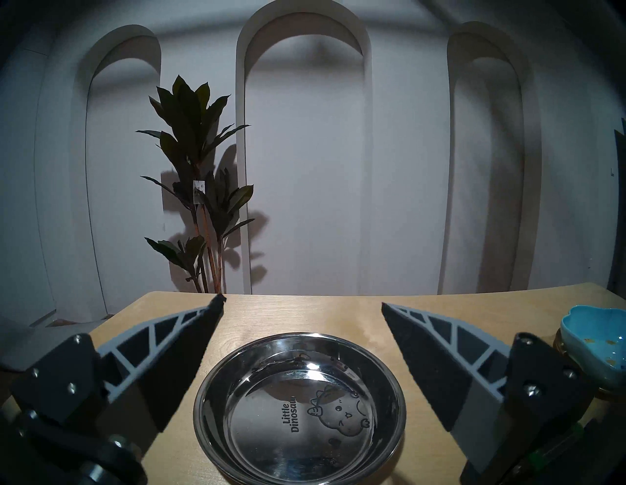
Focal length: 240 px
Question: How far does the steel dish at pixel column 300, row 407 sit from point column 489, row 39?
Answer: 2.45 metres

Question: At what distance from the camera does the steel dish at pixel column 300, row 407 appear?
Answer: 0.24 metres

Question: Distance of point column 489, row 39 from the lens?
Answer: 1.34 metres

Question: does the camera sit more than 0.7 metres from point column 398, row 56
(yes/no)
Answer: yes

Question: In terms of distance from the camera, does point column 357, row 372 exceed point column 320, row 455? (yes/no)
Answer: yes

